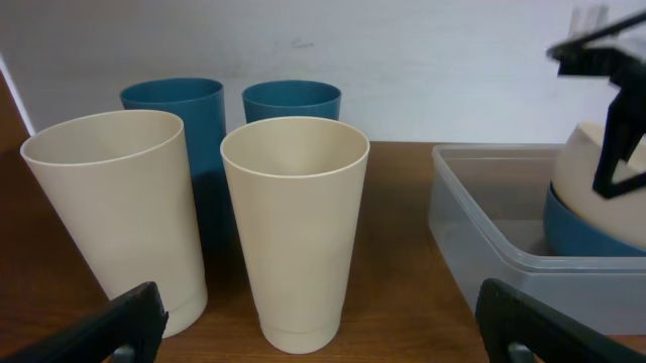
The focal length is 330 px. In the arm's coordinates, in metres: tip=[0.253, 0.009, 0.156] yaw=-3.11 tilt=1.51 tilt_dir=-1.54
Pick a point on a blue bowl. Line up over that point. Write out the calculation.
Blue bowl: pixel (575, 238)
Where the gripper would land: below the picture
Error right in the picture ≈ 0.237 m
Error up in the picture ≈ 0.172 m
Picture right, in the arm's axes = (cos(yaw), sin(yaw)) = (cos(-3.11), sin(-3.11)) = (-1.000, -0.032)
Picture up, in the arm's axes = (-sin(yaw), cos(yaw)) = (0.032, -1.000)
Move = error right × picture right + error up × picture up = 0.237 × (-1.000, -0.032) + 0.172 × (0.032, -1.000) = (-0.231, -0.180) m
New position = tip + move = (0.253, 0.009) + (-0.231, -0.180) = (0.022, -0.171) m
Distance to move = √((-0.231)² + (-0.180)²) = 0.293 m
Already lined up (within 0.02 m)? 0.293 ≥ 0.02, so no
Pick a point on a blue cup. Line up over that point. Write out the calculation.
Blue cup: pixel (295, 97)
Where the gripper would land: below the picture
Error right in the picture ≈ -0.030 m
Error up in the picture ≈ 0.266 m
Picture right, in the arm's axes = (cos(yaw), sin(yaw)) = (cos(-3.11), sin(-3.11)) = (-1.000, -0.032)
Picture up, in the arm's axes = (-sin(yaw), cos(yaw)) = (0.032, -1.000)
Move = error right × picture right + error up × picture up = -0.030 × (-1.000, -0.032) + 0.266 × (0.032, -1.000) = (0.039, -0.265) m
New position = tip + move = (0.253, 0.009) + (0.039, -0.265) = (0.292, -0.256) m
Distance to move = √(0.039² + (-0.265)²) = 0.268 m
Already lined up (within 0.02 m)? 0.268 ≥ 0.02, so no
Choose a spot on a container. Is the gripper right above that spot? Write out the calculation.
Container: pixel (492, 176)
Where the gripper would land: below the picture
Error right in the picture ≈ 0.200 m
Error up in the picture ≈ 0.273 m
Picture right, in the arm's axes = (cos(yaw), sin(yaw)) = (cos(-3.11), sin(-3.11)) = (-1.000, -0.032)
Picture up, in the arm's axes = (-sin(yaw), cos(yaw)) = (0.032, -1.000)
Move = error right × picture right + error up × picture up = 0.200 × (-1.000, -0.032) + 0.273 × (0.032, -1.000) = (-0.191, -0.279) m
New position = tip + move = (0.253, 0.009) + (-0.191, -0.279) = (0.062, -0.270) m
Distance to move = √((-0.191)² + (-0.279)²) = 0.338 m
Lined up (within 0.02 m)? 0.338 ≥ 0.02, so no
